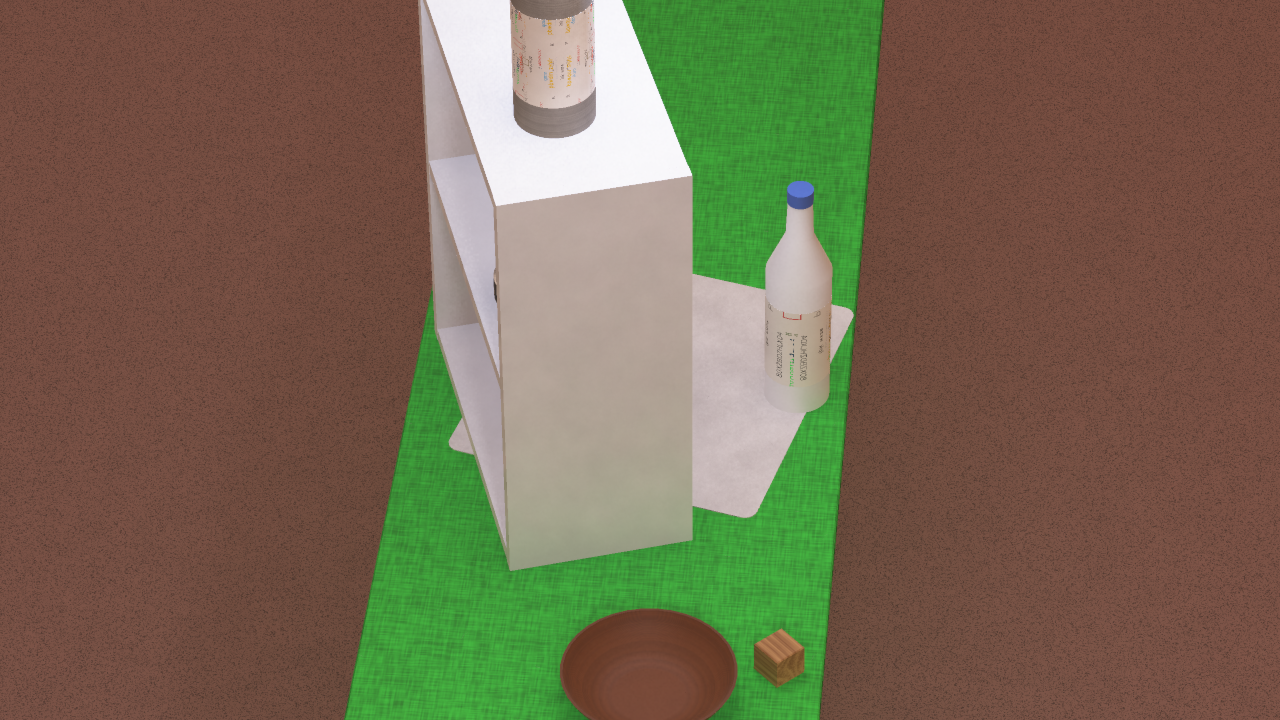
Q1. the depth at the bowl seen at (x=648, y=667)?
A) 2.74 m B) 4.83 m
A1. B)

Q2. Need depth of the bottle seen at (x=798, y=311) from the camera.
A) 8.01 m B) 20.22 m C) 12.73 m D) 5.04 m
A2. D)

Q3. What's the distance to the spot at pixel (x=667, y=670) from the camera position?
A) 2.18 m B) 1.46 m C) 4.82 m D) 3.24 m
A3. C)

Q4. What depth would a depth sensor at the camera report for the spot at pixel (x=656, y=457)?
A) 1.23 m B) 2.45 m C) 9.75 m D) 4.89 m
A4. D)

Q5. Calculate the distance from the bottle seen at (x=798, y=311) to the cube seen at (x=779, y=658).
A) 0.12 m B) 0.19 m C) 0.46 m D) 0.29 m
A5. C)

Q6. Estimate the distance between the camera and the cube seen at (x=779, y=658).
A) 4.79 m B) 2.32 m
A6. A)

